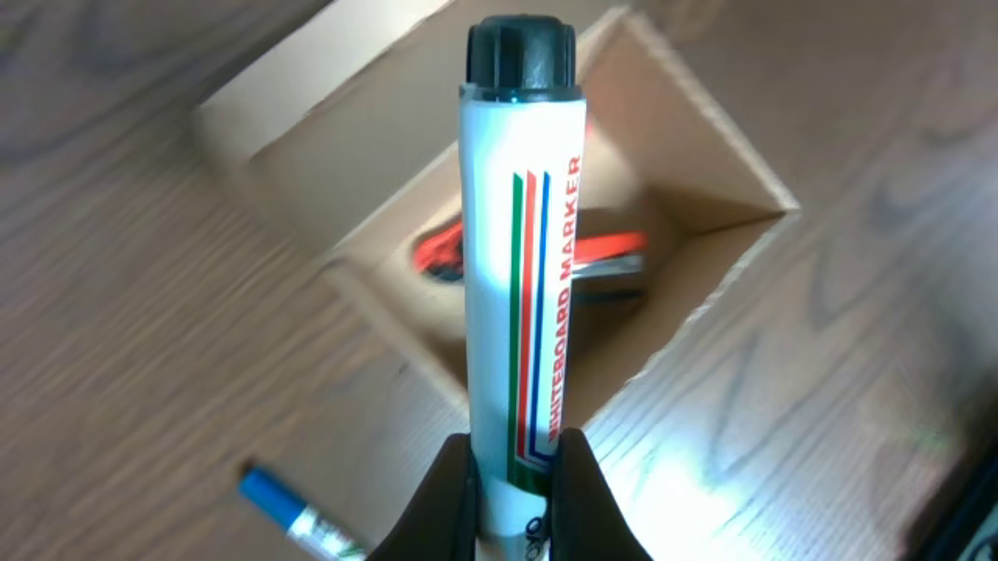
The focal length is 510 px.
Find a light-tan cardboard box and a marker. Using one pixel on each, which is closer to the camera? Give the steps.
Light-tan cardboard box: pixel (345, 170), depth ≈ 26.4 cm
Marker: pixel (521, 141), depth ≈ 6.0 cm
Compare the depths: 6.0 < 26.4
Closer to the camera: marker
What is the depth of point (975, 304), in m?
0.39
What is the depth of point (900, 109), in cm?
38.4
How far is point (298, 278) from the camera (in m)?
0.31
